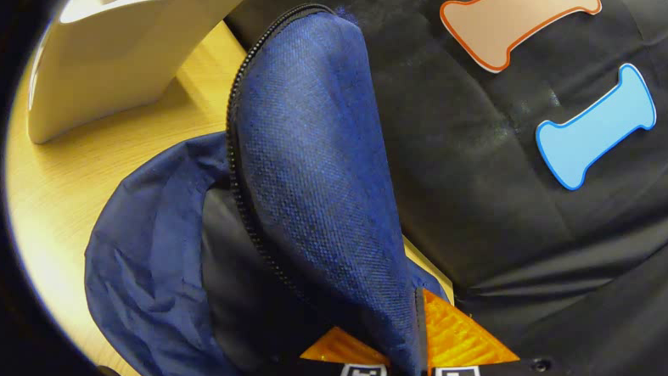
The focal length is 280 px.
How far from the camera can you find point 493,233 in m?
0.49

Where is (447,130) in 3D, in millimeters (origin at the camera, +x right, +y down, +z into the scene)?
(189, -112, 422)

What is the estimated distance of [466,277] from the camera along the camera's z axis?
572mm

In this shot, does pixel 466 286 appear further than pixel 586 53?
Yes

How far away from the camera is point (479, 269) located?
1.793ft

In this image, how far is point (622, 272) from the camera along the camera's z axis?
0.42 metres

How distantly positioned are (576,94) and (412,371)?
0.52m

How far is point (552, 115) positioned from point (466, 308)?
617mm

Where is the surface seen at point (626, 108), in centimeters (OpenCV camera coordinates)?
(53.4, -17.4, 26.4)

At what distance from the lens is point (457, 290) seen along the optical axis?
0.60 m

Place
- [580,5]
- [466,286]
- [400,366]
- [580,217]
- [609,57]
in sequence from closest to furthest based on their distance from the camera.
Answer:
[400,366]
[580,5]
[609,57]
[580,217]
[466,286]

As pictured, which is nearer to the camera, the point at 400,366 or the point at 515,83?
the point at 400,366

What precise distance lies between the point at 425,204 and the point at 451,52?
32.1cm

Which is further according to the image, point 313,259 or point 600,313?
point 600,313

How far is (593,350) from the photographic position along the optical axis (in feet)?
1.13

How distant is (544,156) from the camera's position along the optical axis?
0.38 meters

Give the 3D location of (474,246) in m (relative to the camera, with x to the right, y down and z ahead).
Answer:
(0.294, 0.149, 0.517)

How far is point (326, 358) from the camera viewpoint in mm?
81

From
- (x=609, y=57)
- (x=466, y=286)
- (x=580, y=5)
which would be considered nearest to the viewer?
(x=580, y=5)

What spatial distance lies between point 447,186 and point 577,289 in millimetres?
583

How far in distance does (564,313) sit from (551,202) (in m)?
0.52

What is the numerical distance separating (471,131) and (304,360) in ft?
1.47

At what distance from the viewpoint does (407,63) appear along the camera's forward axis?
39.3 centimetres
